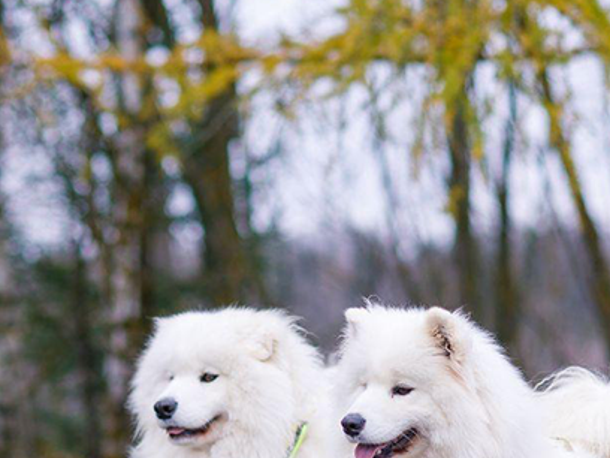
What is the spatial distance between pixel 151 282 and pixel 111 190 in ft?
4.15

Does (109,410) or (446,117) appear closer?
(446,117)

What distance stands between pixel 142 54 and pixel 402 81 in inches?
141

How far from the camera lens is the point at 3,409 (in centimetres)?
1294

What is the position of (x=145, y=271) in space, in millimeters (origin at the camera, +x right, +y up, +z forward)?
(-1559, -419, 12334)

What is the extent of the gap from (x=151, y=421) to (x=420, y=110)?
4.16 metres

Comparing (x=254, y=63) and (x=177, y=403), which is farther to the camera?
(x=254, y=63)

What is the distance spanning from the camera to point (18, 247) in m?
16.1

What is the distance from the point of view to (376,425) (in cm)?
357

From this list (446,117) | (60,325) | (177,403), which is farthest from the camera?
(60,325)

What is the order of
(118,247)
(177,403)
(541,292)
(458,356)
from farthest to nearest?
1. (541,292)
2. (118,247)
3. (177,403)
4. (458,356)

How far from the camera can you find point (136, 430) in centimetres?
486

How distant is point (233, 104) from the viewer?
9800 mm

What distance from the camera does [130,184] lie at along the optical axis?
11.6 m

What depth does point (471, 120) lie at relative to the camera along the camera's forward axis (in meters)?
7.92

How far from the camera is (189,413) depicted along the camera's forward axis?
14.3 feet

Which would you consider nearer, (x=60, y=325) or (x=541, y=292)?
(x=60, y=325)

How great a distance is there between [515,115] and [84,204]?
525 cm

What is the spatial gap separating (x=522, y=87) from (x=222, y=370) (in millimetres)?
4394

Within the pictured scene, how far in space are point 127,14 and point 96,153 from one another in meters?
4.04

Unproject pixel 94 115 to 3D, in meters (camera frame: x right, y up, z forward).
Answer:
(-2.33, 1.25, 14.12)

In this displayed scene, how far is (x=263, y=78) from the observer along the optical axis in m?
9.10

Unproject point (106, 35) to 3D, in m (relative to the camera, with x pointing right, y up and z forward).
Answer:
(-2.47, 2.40, 15.91)
